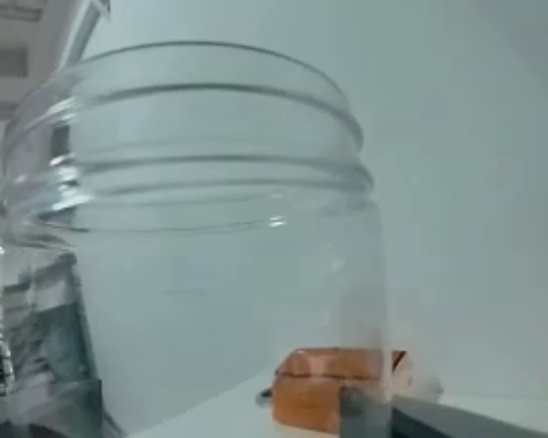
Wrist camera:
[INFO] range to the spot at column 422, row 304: 387 millimetres.
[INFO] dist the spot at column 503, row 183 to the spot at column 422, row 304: 174 millimetres.
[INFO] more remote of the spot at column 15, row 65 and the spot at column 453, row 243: The spot at column 15, row 65.
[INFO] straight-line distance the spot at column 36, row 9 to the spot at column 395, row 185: 3203 millimetres.
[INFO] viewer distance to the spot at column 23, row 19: 2007 millimetres.
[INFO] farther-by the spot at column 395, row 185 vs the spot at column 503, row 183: 89 millimetres.
